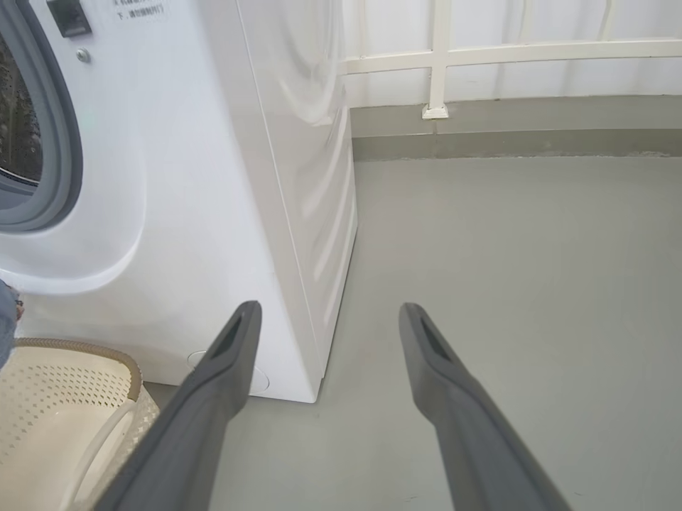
Compared to the surface at <664, 451>, how much farther from the lens is the white railing at <504, 50>? 464 mm farther.
The surface at <386, 156> — depth? Roughly 979 mm from the viewpoint.
Which is at less depth: the surface at <575, 399> or the surface at <22, 48>? The surface at <22, 48>.
